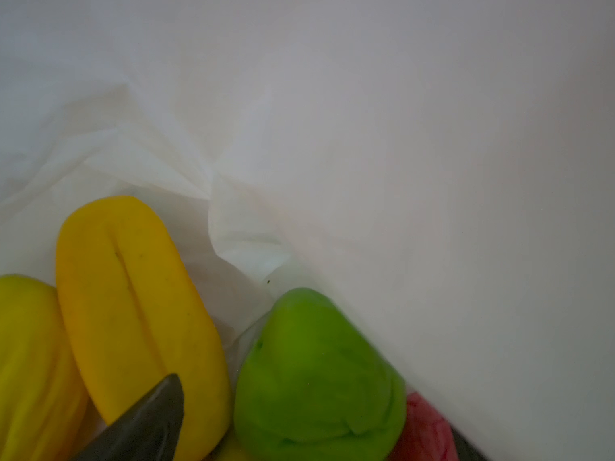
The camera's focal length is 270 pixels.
Find the left/right offset of the long yellow fruit near 133,304 relative to the tips of the gripper. Reply in plain English.
=> The left/right gap between the gripper fingers and the long yellow fruit near 133,304 measures 7.5 centimetres left.
Required end-effector translation to the pink-red fruit near 421,429? Reply in plain English.
=> To touch the pink-red fruit near 421,429, the robot must shift its gripper 5.0 centimetres right, 4.2 centimetres down and 1.0 centimetres forward.
How far apart are the jaw tips and the green fruit near 313,379? Reply in plain English.
=> From the end effector fingertips to the green fruit near 313,379 it is 0.9 centimetres.
What is the forward (approach-axis) distance from the jaw tips to the long yellow fruit near 133,304? Reply in plain English.
=> Moving straight along its axis, the tool tip reaches the level of the long yellow fruit near 133,304 after 2.9 centimetres.
Need the vertical delta between the gripper's pointing axis and the long yellow fruit near 133,304 in gripper coordinates. Reply in plain English.
=> In the gripper's frame, the long yellow fruit near 133,304's up/down displacement from the approach line is 1.1 centimetres up.
